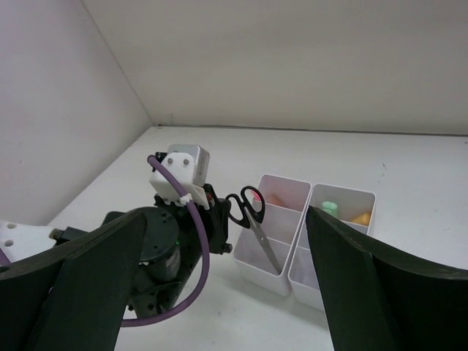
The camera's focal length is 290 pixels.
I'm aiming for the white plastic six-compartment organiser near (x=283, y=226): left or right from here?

Right.

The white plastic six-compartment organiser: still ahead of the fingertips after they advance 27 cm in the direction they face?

No.

